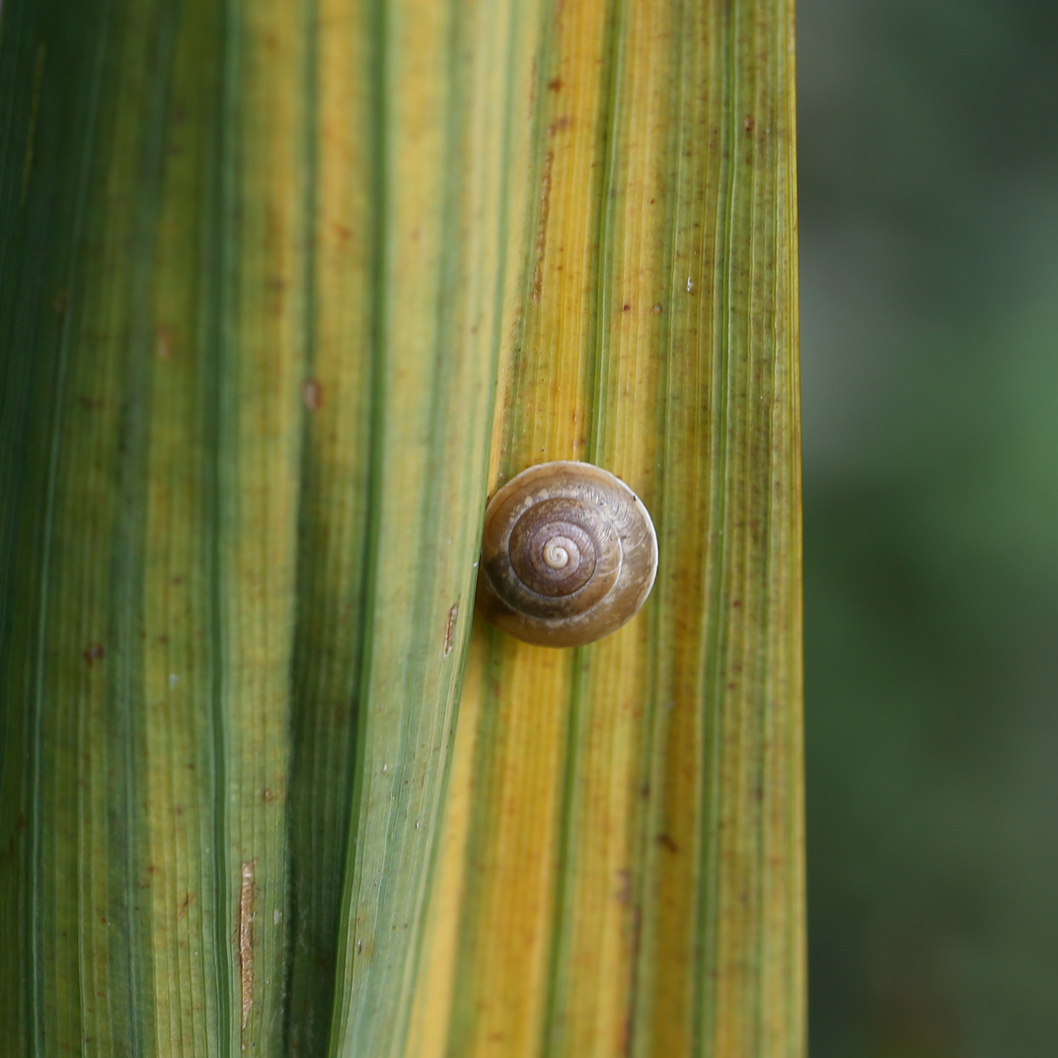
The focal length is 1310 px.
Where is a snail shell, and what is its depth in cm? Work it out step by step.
Position in the image: (566, 555)
Opposite edges: (519, 638), (609, 473)
Span in pixels = sqrt((609 - 519)**2 + (638 - 473)**2) = 188 px
True span ~ 1.0 cm
Depth = focal length * true span / span in pixels = 1310 * 1.0 / 188 = 7.0 cm
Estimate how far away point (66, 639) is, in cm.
5.6
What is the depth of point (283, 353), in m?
0.053
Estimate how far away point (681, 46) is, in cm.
6.7
